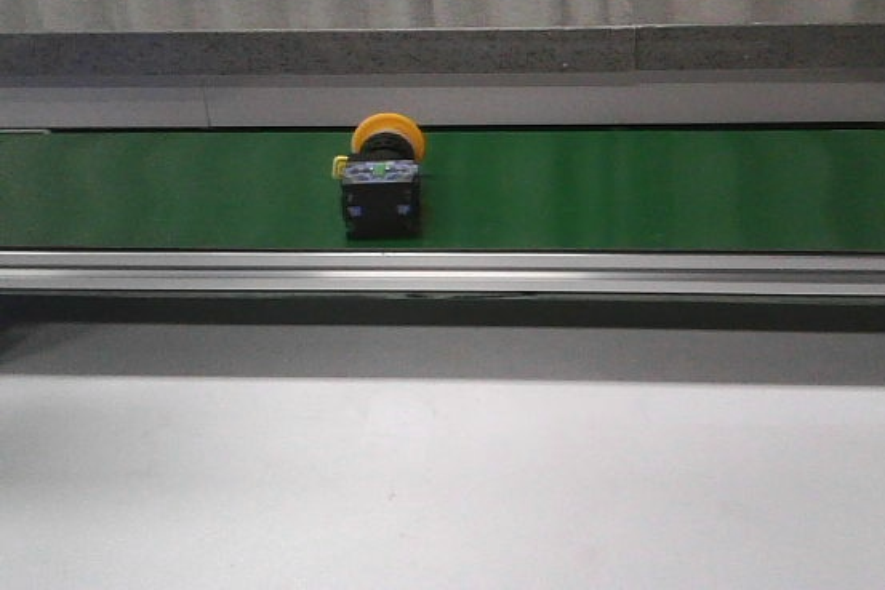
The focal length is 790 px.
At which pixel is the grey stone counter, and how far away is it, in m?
(576, 32), 0.643 m
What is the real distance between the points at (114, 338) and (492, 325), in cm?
19.9
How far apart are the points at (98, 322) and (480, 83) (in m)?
0.37
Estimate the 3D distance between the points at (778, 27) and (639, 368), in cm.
37.3
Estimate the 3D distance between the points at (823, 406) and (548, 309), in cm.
14.7
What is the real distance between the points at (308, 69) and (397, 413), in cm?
39.5
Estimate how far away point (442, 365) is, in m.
0.39
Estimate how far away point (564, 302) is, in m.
0.44
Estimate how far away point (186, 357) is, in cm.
39.9
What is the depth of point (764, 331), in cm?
40.9
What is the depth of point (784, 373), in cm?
37.8
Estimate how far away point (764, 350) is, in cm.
39.6
